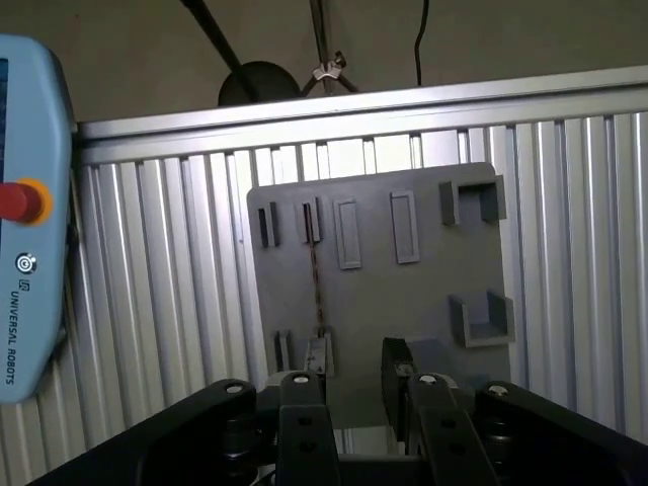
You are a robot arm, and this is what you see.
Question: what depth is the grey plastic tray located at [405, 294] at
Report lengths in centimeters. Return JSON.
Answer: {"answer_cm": 33}

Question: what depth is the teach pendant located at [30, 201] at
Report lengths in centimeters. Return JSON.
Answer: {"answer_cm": 30}

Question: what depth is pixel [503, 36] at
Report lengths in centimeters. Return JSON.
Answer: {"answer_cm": 104}

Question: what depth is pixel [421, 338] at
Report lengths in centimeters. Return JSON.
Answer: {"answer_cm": 34}

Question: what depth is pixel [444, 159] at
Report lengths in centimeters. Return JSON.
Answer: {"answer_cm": 33}

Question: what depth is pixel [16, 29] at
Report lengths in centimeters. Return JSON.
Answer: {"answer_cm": 109}

